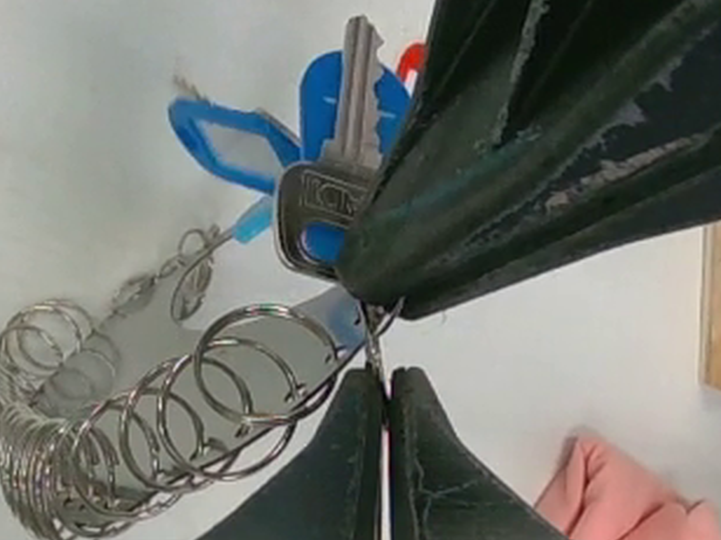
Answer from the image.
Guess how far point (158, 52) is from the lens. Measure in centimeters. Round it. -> It's about 28 centimeters away.
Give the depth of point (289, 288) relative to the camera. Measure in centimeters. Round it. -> It's roughly 33 centimeters from the lens.
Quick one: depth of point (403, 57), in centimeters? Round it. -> Close to 34 centimeters.
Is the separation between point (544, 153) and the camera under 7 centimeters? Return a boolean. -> False
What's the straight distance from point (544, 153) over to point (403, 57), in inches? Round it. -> Roughly 10 inches in a straight line.
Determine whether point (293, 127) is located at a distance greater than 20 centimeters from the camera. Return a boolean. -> True
